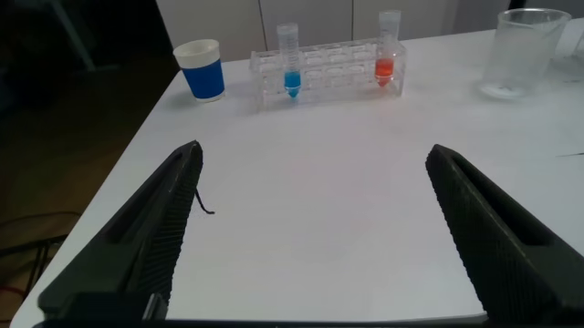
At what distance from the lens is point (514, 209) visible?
81 millimetres

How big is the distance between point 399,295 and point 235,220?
0.568ft

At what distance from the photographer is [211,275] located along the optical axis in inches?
10.80

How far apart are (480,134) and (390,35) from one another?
0.185m

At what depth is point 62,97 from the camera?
261.3cm

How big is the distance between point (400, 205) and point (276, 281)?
14.9 cm

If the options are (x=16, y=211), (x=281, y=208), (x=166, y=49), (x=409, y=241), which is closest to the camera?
(x=409, y=241)

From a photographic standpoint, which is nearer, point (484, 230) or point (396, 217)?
point (484, 230)

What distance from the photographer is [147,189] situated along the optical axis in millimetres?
88

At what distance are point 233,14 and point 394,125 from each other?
3.477 feet

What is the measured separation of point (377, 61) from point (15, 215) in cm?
196.5

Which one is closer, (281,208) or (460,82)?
(281,208)

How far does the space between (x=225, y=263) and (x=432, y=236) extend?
0.197 m

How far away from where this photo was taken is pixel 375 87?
1.588 ft

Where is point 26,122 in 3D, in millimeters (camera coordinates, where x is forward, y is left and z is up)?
(2334, 2082, 324)

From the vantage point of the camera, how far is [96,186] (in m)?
1.642

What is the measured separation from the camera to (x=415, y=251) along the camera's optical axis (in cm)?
26.7

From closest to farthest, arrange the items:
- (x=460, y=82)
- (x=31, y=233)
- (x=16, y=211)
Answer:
(x=460, y=82) < (x=31, y=233) < (x=16, y=211)

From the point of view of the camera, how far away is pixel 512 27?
38.1 centimetres

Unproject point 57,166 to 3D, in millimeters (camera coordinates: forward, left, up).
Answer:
(1834, 1434, -21)

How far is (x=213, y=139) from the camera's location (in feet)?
1.442

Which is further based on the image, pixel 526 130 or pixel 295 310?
pixel 526 130

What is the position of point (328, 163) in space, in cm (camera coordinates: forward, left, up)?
(37.0, -5.3, -0.1)
